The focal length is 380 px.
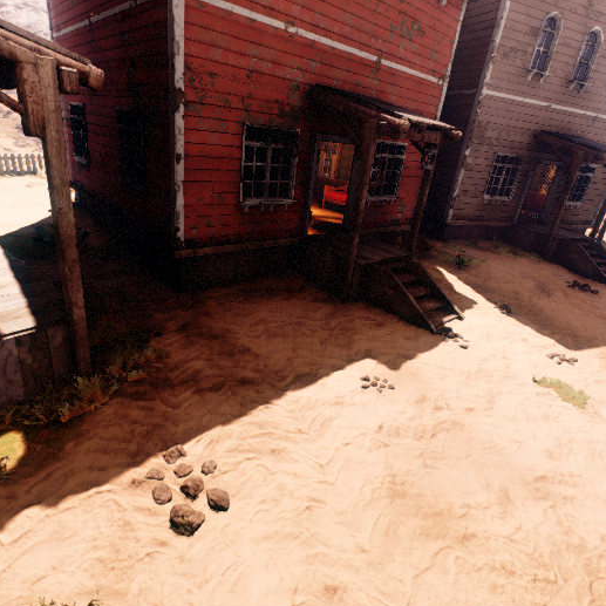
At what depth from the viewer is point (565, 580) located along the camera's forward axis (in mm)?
3298

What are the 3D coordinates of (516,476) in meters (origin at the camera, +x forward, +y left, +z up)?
(4.26, -2.36, -1.92)

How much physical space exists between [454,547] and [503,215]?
13349 millimetres

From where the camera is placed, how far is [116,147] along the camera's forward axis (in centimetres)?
825

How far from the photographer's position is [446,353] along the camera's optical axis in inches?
259

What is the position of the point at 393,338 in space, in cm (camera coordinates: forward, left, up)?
(684, -163, -63)

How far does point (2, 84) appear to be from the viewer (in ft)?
14.2

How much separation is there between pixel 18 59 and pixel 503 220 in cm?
1487

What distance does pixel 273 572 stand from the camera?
3074 millimetres

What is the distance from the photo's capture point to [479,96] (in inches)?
452

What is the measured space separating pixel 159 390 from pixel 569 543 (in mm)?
4625

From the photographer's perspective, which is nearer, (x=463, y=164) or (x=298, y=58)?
(x=298, y=58)

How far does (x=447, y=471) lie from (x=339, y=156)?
1190cm

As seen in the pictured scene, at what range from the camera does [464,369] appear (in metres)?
6.13

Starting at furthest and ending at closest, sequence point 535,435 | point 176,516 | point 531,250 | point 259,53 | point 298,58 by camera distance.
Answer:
point 531,250 → point 298,58 → point 259,53 → point 535,435 → point 176,516

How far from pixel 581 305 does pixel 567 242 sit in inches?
158

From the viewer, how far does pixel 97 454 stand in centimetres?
387

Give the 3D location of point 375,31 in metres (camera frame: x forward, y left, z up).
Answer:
(8.11, -1.59, 5.98)

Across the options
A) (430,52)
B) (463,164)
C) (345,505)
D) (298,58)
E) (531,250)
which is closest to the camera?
(345,505)

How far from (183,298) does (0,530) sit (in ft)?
15.2

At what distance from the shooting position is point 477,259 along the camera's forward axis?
36.9 ft

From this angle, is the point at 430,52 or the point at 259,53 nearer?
the point at 259,53

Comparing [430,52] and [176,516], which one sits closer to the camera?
[176,516]
